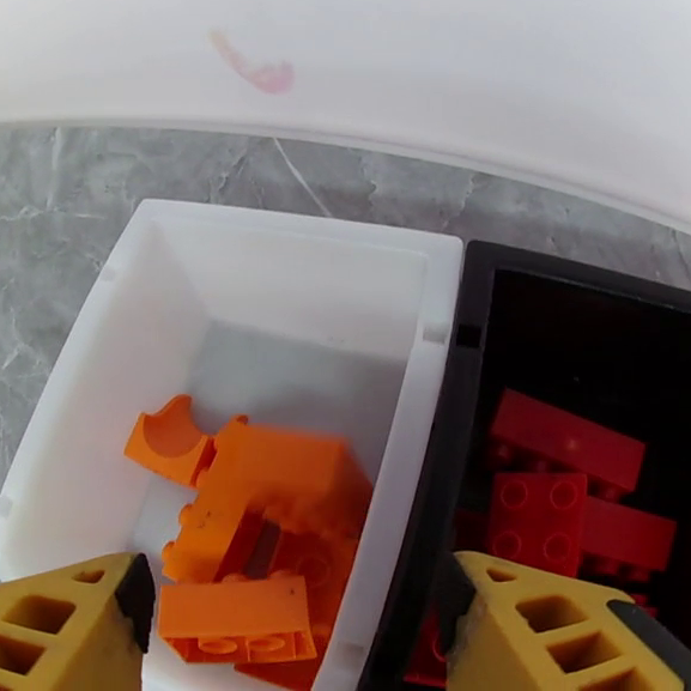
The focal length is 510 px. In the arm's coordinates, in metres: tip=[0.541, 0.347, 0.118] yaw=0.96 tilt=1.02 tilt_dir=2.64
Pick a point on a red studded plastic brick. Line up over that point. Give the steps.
Red studded plastic brick: at (538, 436)
Spot straight below the gripper: (332, 585)
Error right in the picture ≈ 0.074 m
Error up in the picture ≈ 0.044 m
Picture right, in the arm's axes = (cos(yaw), sin(yaw)) = (cos(0.96), sin(0.96)) = (0.574, 0.819)
Picture up, in the arm's axes = (-sin(yaw), cos(yaw)) = (-0.819, 0.574)
Move = error right × picture right + error up × picture up = 0.074 × (0.574, 0.819) + 0.044 × (-0.819, 0.574) = (0.006, 0.086) m
Goal = tip + move = (0.541, 0.347) + (0.006, 0.086) = (0.547, 0.433) m
Length of the move = √(0.006² + 0.086²) = 0.086 m
Already lined up (within 0.02 m)? 0.086 ≥ 0.02, so no
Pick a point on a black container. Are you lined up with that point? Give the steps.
Black container: at (643, 358)
Spot straight below the gripper: (332, 585)
Error right in the picture ≈ 0.118 m
Error up in the picture ≈ 0.061 m
Picture right, in the arm's axes = (cos(yaw), sin(yaw)) = (cos(0.96), sin(0.96)) = (0.574, 0.819)
Picture up, in the arm's axes = (-sin(yaw), cos(yaw)) = (-0.819, 0.574)
Move = error right × picture right + error up × picture up = 0.118 × (0.574, 0.819) + 0.061 × (-0.819, 0.574) = (0.018, 0.132) m
Goal = tip + move = (0.541, 0.347) + (0.018, 0.132) = (0.559, 0.479) m
Length of the move = √(0.018² + 0.132²) = 0.133 m
Lined up (within 0.02 m)? 0.133 ≥ 0.02, so no
